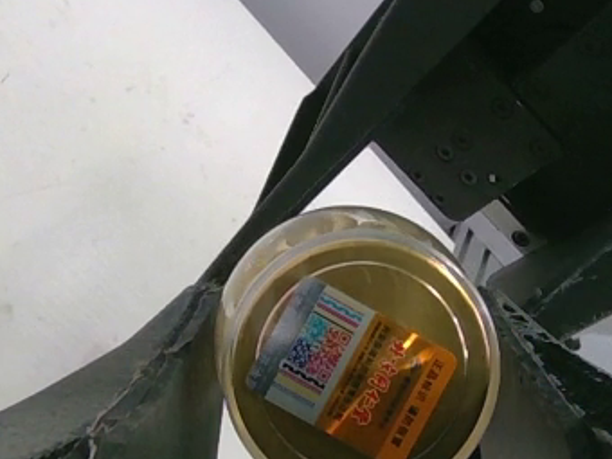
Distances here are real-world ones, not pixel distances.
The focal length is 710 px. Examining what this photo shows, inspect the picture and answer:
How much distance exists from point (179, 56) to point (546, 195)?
17.31 inches

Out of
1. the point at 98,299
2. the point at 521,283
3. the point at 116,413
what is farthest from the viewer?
the point at 98,299

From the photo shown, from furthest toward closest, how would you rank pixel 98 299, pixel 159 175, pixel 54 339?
pixel 159 175, pixel 98 299, pixel 54 339

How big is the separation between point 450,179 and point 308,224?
3.19 inches

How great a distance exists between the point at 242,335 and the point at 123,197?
0.364 m

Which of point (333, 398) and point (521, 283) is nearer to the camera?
point (333, 398)

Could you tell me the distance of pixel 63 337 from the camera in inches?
15.25

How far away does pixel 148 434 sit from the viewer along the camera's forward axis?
9.1 cm

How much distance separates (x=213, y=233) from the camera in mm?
497

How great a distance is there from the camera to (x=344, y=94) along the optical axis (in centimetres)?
15.5

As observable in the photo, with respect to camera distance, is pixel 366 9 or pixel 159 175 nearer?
pixel 159 175

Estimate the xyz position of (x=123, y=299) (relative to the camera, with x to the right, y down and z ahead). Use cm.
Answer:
(-10.7, 4.1, 42.3)

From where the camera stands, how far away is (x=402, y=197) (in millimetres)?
685

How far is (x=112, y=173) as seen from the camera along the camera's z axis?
0.464 m

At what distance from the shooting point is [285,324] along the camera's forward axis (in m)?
0.114

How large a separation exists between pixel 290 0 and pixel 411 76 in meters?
0.582

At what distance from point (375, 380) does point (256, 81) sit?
1.746ft

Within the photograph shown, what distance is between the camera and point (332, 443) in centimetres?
11.6

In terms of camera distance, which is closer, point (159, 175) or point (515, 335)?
point (515, 335)

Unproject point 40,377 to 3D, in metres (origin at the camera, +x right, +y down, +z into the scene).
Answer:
(-0.134, 0.075, 0.368)

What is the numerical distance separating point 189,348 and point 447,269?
1.71 inches

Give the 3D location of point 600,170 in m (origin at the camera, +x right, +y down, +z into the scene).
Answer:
(0.072, -0.014, 0.167)

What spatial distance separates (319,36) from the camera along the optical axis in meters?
0.707
